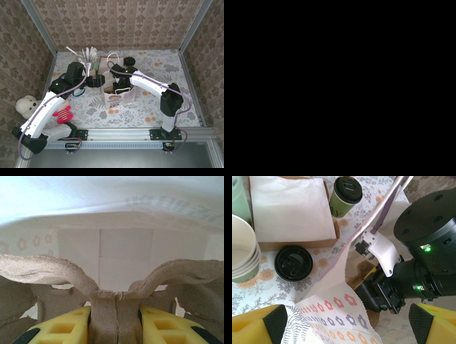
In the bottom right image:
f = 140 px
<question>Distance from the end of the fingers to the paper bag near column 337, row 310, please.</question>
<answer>5.8cm</answer>
